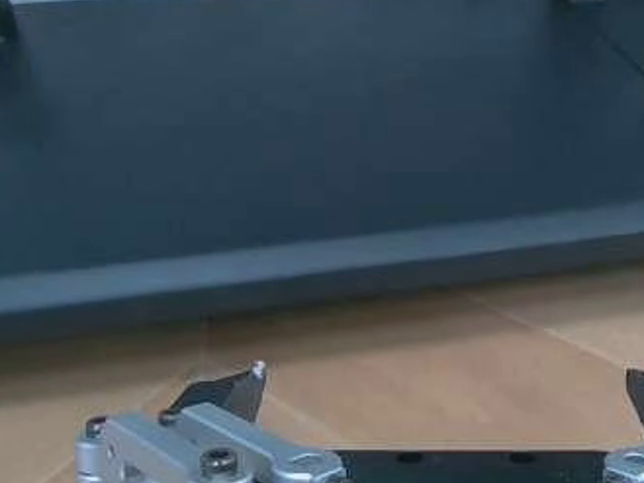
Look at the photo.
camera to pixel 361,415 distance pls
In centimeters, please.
35.2 cm from the camera.
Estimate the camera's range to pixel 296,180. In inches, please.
14.5 in or so.
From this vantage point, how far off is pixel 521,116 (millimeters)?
410 mm or so.
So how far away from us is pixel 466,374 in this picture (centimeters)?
Somewhere near 36.5 cm.
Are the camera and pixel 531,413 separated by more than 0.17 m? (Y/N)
Y
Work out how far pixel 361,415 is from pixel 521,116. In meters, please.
Estimated: 0.184 m.
